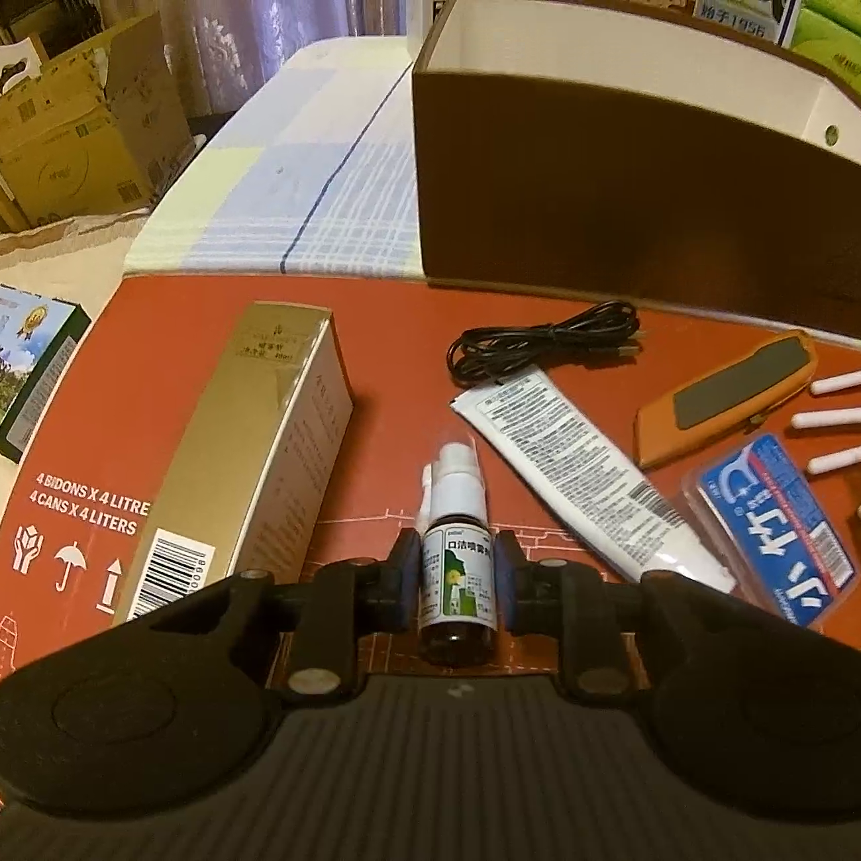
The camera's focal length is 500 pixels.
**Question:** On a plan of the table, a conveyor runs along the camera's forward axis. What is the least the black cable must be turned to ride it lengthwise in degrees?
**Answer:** 83 deg

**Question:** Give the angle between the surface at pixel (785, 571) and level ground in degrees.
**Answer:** 1 deg

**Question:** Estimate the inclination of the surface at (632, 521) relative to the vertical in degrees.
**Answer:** 64 deg

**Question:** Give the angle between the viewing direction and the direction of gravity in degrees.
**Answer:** 28 deg

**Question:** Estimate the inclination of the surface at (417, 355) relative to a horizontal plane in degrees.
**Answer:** 0 deg

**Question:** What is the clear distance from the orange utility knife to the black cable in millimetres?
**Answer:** 31 mm

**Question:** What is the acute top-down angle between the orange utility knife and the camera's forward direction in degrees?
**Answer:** 69 deg

